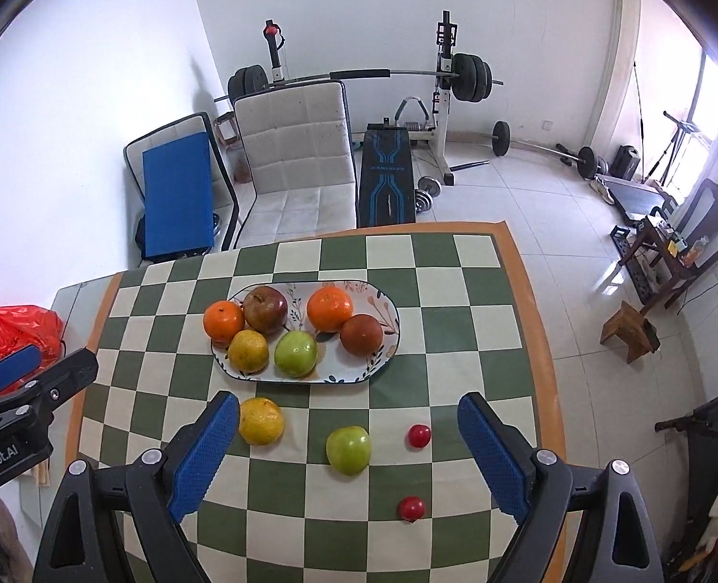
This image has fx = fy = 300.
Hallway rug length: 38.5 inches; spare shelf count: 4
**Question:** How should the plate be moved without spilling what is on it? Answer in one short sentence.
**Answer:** Keep the plate level and move it slowly so the fruit doesn't roll off.

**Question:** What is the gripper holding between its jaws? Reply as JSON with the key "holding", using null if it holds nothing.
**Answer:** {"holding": null}

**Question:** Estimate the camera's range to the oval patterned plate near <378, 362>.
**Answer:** It's roughly 0.374 meters from the lens.

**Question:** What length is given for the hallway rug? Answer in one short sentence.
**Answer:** The hallway rug is 38.5 inches long.

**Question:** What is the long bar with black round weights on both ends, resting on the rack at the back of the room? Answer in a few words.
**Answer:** A barbell

